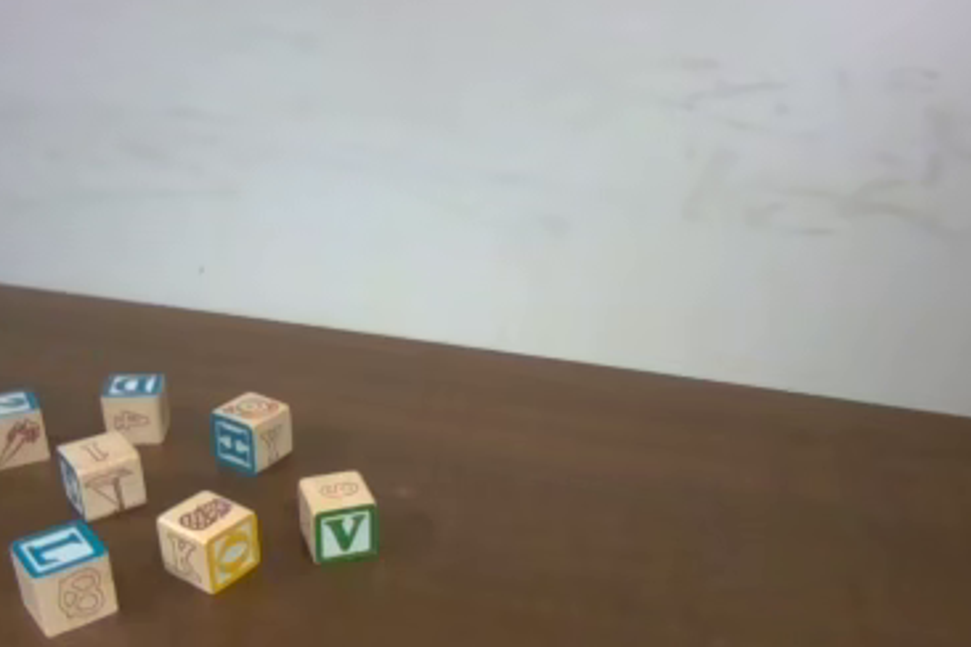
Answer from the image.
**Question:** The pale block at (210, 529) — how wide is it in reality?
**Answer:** 1.8 inches

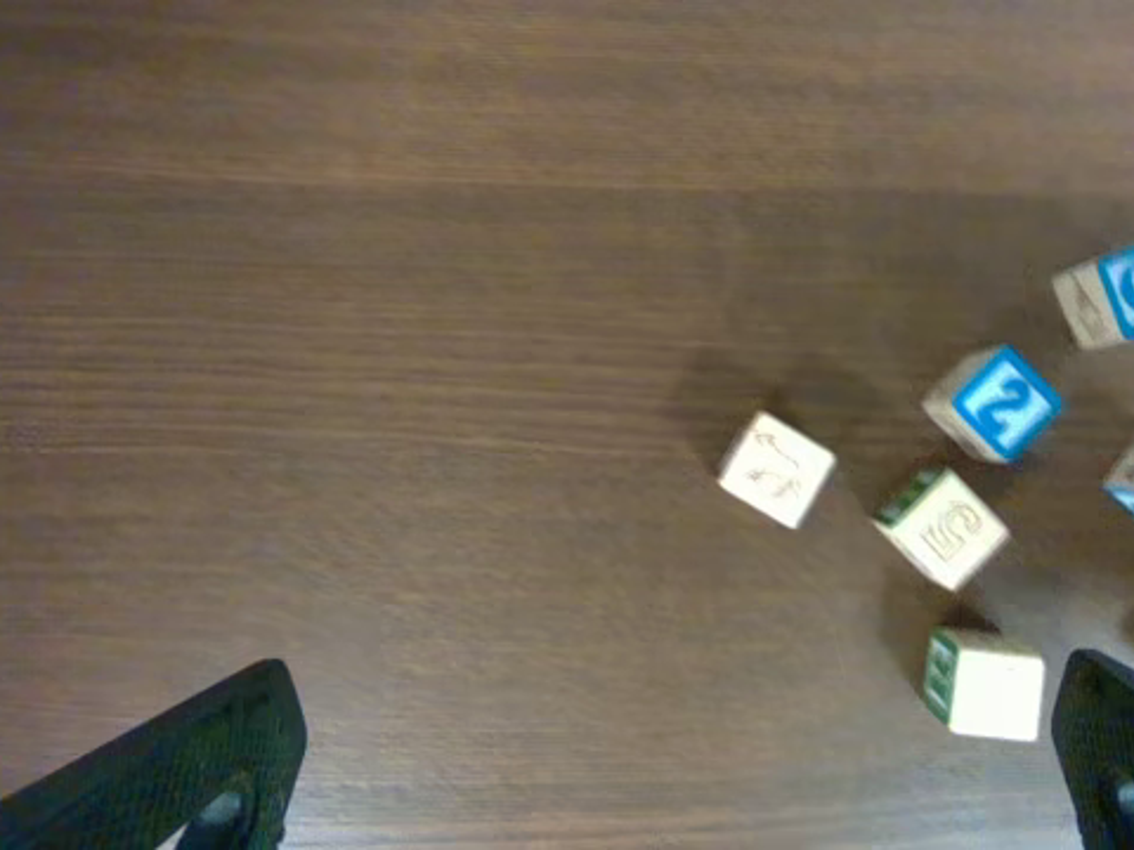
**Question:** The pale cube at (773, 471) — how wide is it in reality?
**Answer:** 1.3 inches

